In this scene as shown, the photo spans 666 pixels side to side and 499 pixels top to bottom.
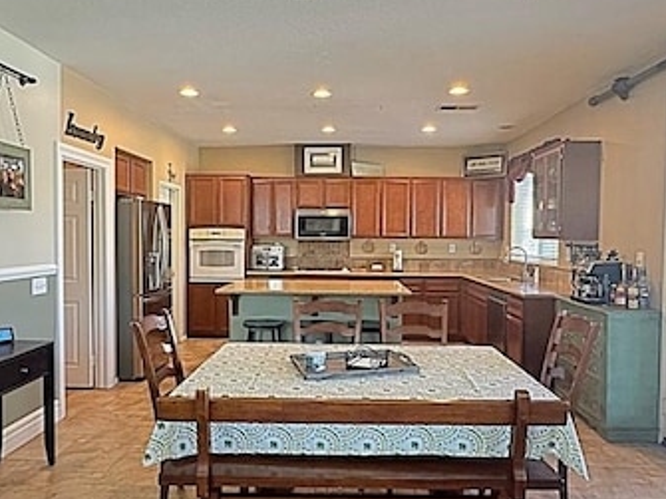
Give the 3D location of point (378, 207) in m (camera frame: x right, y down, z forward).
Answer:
(0.60, -0.55, 9.34)

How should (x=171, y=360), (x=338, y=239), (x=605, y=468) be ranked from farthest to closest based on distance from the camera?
(x=338, y=239) → (x=605, y=468) → (x=171, y=360)

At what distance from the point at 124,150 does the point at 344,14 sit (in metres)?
3.33

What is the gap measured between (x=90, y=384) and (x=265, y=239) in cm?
384

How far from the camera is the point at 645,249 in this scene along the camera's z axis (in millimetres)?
5053

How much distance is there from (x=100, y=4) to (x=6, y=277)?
5.74 ft

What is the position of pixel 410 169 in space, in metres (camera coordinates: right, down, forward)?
(1.05, -1.09, 9.64)

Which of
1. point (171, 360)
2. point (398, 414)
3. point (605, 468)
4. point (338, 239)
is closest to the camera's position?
point (398, 414)

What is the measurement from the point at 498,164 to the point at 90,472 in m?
6.71

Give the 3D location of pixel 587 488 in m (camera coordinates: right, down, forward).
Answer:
(1.37, 1.29, 3.82)

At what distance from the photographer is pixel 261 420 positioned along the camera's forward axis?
2.53m

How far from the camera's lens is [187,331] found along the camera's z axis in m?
9.02

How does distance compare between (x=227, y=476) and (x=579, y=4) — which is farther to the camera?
(x=579, y=4)

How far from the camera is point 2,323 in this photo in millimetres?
4202

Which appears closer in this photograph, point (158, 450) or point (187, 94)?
point (158, 450)

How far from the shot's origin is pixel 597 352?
486cm

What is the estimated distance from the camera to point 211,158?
9.72 meters

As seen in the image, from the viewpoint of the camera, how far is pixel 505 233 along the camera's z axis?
9272mm

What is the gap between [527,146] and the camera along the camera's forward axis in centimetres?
831

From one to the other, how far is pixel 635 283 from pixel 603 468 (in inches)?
58.6

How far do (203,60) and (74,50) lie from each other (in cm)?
85

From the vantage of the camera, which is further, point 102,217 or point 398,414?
point 102,217

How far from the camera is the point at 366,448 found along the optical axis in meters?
2.60
